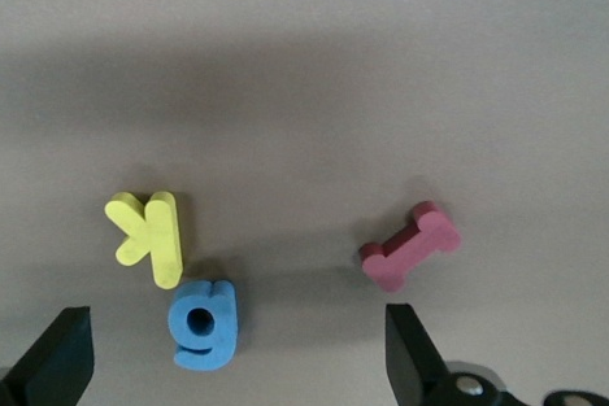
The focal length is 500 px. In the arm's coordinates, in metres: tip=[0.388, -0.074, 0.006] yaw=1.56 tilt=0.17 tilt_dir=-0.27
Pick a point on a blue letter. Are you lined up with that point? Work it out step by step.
Blue letter: at (204, 324)
Going straight down, the gripper lands at: (242, 292)
Error right in the image ~ -0.014 m
Error up in the image ~ -0.013 m
Image right, in the arm's axes = (cos(yaw), sin(yaw)) = (cos(1.56), sin(1.56)) = (0.011, 1.000)
Image up, in the arm's axes = (-sin(yaw), cos(yaw)) = (-1.000, 0.011)
Move = error right * image right + error up * image up = -0.014 * (0.011, 1.000) + (-0.013) * (-1.000, 0.011) = (0.013, -0.014) m
Target = tip + move = (0.388, -0.074) + (0.013, -0.014) = (0.401, -0.088) m
Length of the move = sqrt(0.013**2 + (-0.014)**2) = 0.019 m
Lined up (within 0.02 m)? 0.019 < 0.02, so yes
